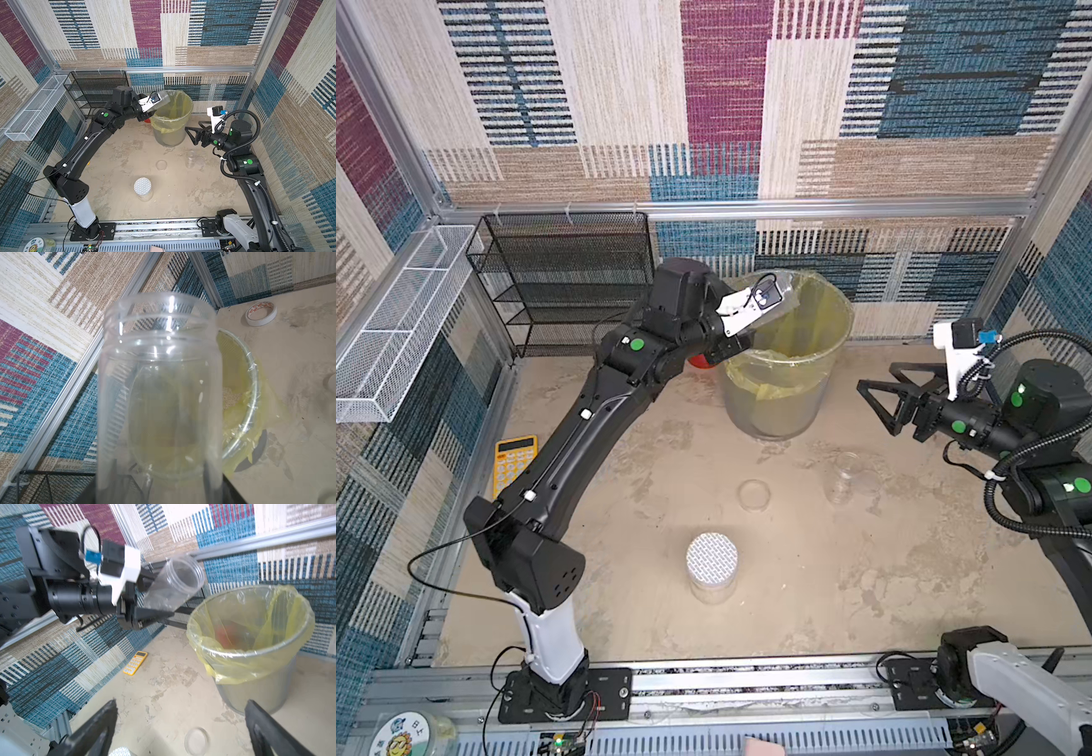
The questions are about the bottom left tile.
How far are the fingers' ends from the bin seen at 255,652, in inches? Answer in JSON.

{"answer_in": 7.7}

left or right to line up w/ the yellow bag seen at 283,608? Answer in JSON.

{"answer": "right"}

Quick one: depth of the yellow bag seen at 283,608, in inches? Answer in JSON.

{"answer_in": 14.2}

